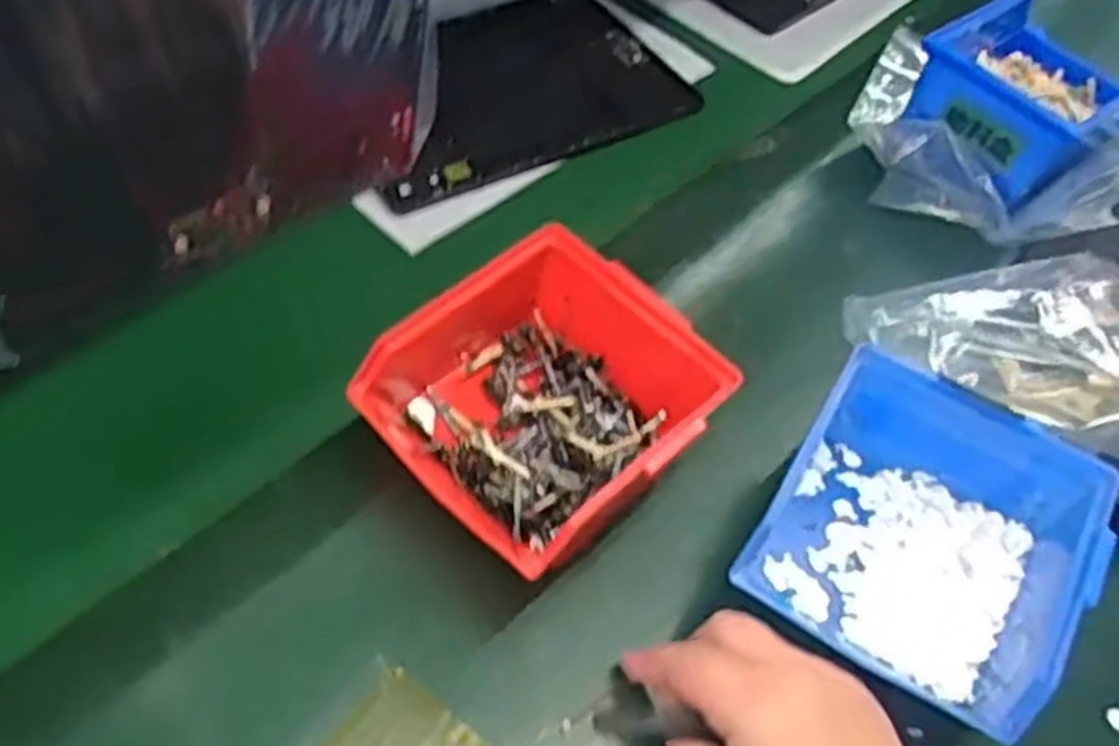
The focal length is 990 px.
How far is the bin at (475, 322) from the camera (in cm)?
46.4
